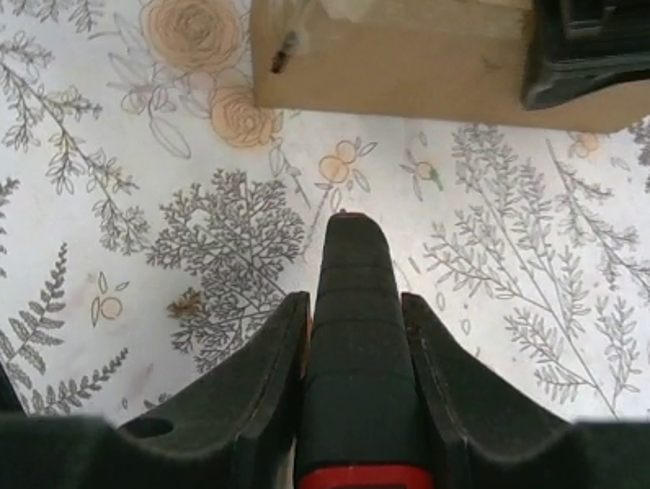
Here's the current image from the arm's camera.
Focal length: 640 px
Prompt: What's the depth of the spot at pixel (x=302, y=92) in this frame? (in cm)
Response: Estimated at 24.8 centimeters.

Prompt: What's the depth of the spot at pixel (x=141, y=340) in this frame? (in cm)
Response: Estimated at 23.3 centimeters.

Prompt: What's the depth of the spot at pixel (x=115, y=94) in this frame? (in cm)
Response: Estimated at 24.8 centimeters.

